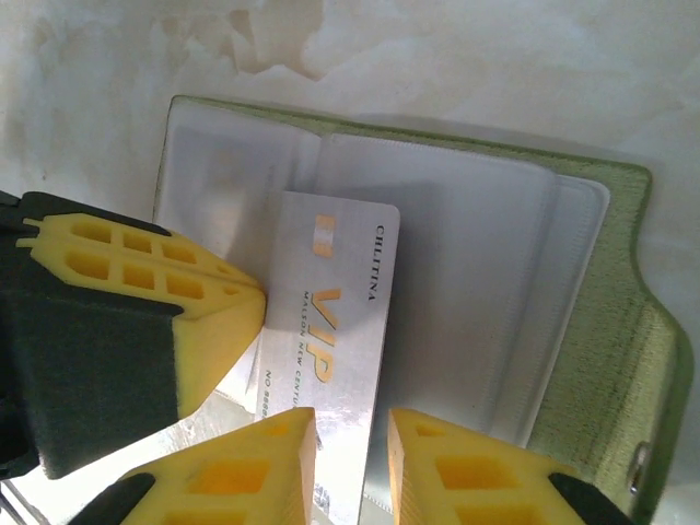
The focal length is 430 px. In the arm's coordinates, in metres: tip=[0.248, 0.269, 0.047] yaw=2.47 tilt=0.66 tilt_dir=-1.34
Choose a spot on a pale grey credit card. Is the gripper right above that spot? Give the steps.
Pale grey credit card: pixel (334, 252)
Spot straight below the gripper: (416, 382)
Gap right in the image ≈ -0.018 m
Gap up in the image ≈ 0.038 m
Image right, in the arm's axes = (cos(yaw), sin(yaw)) = (cos(2.47), sin(2.47)) = (-0.783, 0.622)
Image up, in the arm's axes = (-sin(yaw), cos(yaw)) = (-0.622, -0.783)
Move = gap right × image right + gap up × image up = -0.018 × (-0.783, 0.622) + 0.038 × (-0.622, -0.783) = (-0.010, -0.041) m
Target = tip + move = (0.248, 0.269) + (-0.010, -0.041) = (0.238, 0.228) m
Distance to move = √((-0.010)² + (-0.041)²) = 0.042 m
Lined up (within 0.02 m)? 0.042 ≥ 0.02, so no
